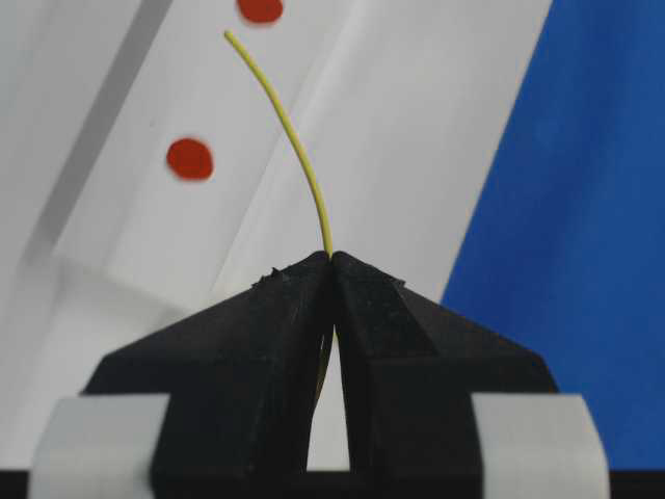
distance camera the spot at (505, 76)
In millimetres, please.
278mm.
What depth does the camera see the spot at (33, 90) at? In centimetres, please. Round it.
23cm.
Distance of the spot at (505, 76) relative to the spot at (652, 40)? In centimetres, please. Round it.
8cm.
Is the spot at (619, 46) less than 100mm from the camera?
No.
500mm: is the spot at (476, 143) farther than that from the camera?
No.
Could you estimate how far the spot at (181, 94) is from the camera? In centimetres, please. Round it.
23cm.
